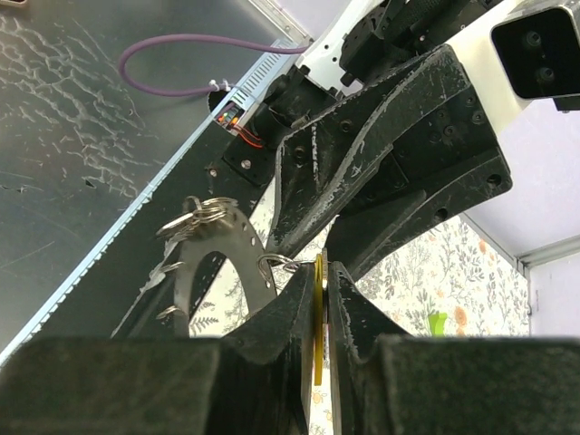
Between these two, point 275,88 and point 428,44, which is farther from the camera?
point 275,88

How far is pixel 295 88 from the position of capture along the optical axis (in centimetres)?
51.9

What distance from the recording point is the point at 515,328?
0.83m

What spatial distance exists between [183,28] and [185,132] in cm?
19.9

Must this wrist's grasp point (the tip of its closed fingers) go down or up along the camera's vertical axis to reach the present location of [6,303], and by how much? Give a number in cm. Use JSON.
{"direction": "down", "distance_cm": 6.0}

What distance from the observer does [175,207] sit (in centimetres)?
50.8

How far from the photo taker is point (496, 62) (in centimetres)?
18.7

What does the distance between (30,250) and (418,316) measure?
57.2cm

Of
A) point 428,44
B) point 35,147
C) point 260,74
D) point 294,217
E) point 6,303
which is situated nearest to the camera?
point 294,217

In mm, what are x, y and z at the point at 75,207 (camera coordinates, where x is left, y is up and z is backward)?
(232, 11, -446)

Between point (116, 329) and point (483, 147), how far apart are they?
39.0 cm

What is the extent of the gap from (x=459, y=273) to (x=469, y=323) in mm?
104

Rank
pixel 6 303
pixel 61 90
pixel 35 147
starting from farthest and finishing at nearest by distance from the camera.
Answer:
pixel 61 90 → pixel 35 147 → pixel 6 303

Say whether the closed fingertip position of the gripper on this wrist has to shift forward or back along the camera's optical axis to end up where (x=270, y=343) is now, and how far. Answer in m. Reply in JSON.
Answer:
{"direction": "back", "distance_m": 0.074}

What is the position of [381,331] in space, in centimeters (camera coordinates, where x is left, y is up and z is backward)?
(-1.9, -2.4, -8.1)

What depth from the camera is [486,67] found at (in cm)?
18.9

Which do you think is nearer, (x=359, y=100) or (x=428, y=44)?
(x=359, y=100)

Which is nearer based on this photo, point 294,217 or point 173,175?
point 294,217

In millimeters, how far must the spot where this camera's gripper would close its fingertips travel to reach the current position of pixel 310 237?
24

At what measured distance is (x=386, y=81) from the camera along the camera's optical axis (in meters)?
0.19

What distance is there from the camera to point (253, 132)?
613 mm

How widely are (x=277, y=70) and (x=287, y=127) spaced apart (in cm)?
19.8

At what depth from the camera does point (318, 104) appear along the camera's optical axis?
0.53 meters

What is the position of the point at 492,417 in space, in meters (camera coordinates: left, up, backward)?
(-0.015, -0.015, -0.028)

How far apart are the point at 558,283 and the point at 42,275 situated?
104.5cm

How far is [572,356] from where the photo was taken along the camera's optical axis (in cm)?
3.1

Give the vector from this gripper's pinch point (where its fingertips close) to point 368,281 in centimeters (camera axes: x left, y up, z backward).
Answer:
(-11.9, -8.6, -49.5)
